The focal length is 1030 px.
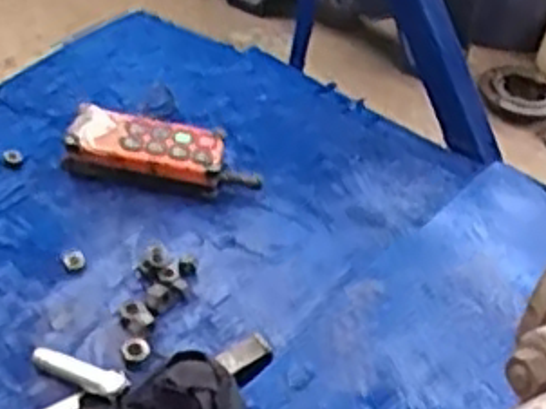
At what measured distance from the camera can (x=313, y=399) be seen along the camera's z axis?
2.763 feet

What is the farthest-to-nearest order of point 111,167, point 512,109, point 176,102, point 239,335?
point 512,109 → point 176,102 → point 111,167 → point 239,335

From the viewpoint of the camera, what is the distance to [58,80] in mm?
1210

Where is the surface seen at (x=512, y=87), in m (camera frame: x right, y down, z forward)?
(0.398, -0.194, 1.703)

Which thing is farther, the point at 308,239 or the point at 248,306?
the point at 308,239

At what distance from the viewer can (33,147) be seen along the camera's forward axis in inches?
43.19

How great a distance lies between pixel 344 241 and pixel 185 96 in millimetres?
274

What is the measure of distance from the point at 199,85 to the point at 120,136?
0.714 ft

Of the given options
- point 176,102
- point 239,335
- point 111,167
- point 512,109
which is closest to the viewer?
point 239,335

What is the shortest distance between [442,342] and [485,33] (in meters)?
0.922

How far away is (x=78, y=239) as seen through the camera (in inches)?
39.68

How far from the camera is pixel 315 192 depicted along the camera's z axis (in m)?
1.070

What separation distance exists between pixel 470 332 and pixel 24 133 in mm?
520

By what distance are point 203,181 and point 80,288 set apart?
0.172 m

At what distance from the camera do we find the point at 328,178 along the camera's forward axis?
1124 millimetres

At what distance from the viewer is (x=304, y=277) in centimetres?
98.2

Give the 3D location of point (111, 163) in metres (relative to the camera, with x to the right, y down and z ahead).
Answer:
(-0.164, -0.041, 1.051)

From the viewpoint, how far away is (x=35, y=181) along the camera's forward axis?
105.2 cm

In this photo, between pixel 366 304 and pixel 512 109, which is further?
pixel 512 109

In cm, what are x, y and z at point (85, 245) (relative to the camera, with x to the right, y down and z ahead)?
(-18.1, 4.0, 100.3)

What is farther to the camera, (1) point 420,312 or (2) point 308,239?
(2) point 308,239

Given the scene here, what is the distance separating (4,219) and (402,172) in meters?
0.433

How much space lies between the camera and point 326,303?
965mm
